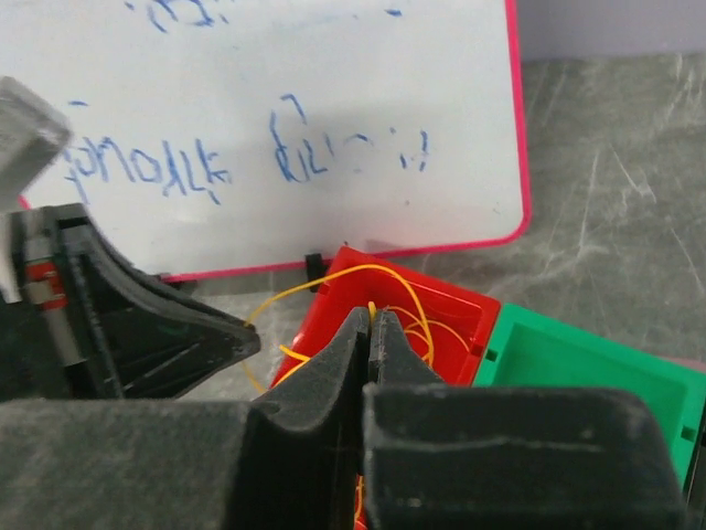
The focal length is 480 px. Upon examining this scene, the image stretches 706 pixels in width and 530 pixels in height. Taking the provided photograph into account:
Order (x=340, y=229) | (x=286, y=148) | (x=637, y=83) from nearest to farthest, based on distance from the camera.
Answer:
(x=286, y=148)
(x=340, y=229)
(x=637, y=83)

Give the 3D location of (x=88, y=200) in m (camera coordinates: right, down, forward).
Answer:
(-0.220, -0.054, 0.418)

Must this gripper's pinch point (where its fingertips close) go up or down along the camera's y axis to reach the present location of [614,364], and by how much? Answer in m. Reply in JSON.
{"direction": "down", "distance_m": 0.041}

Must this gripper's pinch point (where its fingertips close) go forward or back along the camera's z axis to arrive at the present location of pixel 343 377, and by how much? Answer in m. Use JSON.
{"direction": "back", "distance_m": 0.059}

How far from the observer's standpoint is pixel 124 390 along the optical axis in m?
0.237

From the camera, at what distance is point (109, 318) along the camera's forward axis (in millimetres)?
223

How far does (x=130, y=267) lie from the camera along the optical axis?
0.253 m

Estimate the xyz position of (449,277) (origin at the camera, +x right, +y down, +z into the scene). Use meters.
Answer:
(0.082, 0.011, 0.397)

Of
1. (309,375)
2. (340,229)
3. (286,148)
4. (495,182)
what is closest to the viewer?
(309,375)

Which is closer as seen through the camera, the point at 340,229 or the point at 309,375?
the point at 309,375

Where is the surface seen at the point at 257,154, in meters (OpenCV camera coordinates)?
(-0.070, -0.082, 0.362)

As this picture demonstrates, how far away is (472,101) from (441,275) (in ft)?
0.486

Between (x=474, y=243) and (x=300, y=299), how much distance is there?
0.534 ft

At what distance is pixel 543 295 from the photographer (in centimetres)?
36.9

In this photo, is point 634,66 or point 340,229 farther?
point 634,66

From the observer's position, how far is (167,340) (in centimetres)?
24.8

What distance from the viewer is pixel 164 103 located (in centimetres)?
35.8

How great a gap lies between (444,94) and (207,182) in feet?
0.635

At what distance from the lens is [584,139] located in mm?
405

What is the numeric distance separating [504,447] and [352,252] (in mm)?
311

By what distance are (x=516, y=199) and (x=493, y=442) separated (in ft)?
1.076

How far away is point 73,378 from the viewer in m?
0.215

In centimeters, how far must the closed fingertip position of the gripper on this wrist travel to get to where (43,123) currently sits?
13.3

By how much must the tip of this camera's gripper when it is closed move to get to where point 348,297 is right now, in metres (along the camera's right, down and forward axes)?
(-0.010, 0.006, 0.208)

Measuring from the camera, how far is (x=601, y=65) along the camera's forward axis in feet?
1.399

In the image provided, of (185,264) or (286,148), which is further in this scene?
(185,264)

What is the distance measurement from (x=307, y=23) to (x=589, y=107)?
0.266m
